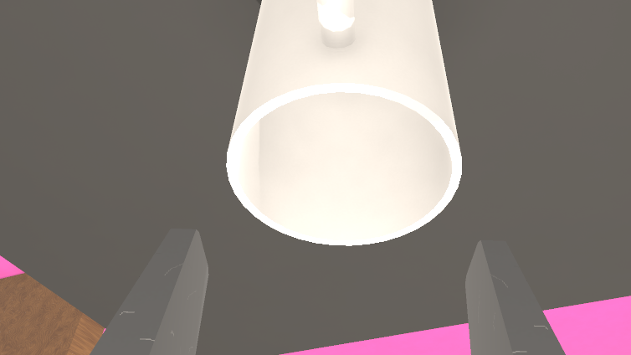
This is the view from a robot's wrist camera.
how much distance between gripper fingers and the mug
Answer in millimetres. Answer in JSON.
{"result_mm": 103}

Point (109,99) is on the left or the right of the end effector? Answer in JSON.
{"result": "left"}

Lateral shift needed to align the end effector with point (400,125) in millimetres? Answer in JSON. Positive means right.
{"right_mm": 21}

Find: distance between gripper tips and point (51,115). Answer in millimetres. Answer in JSON.
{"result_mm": 233}

How far is point (400,125) beyond where the jaws currently end, along the gripper axis in millimetres? Answer in JSON.
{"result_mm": 91}

